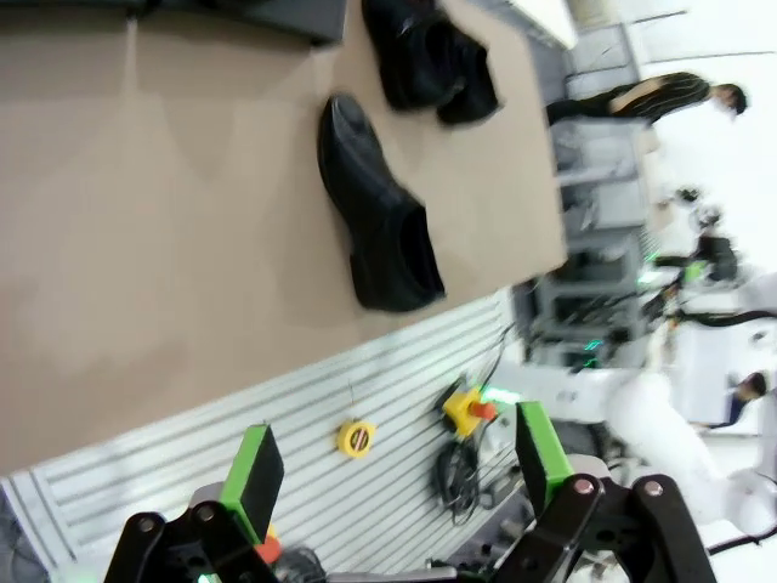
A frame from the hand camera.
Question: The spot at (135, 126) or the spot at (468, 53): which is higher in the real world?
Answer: spot at (468, 53)

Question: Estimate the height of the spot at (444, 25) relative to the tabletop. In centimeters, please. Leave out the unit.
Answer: 9.3

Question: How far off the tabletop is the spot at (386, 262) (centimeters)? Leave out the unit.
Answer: 7.0

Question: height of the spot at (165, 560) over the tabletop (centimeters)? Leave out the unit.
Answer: 28.8

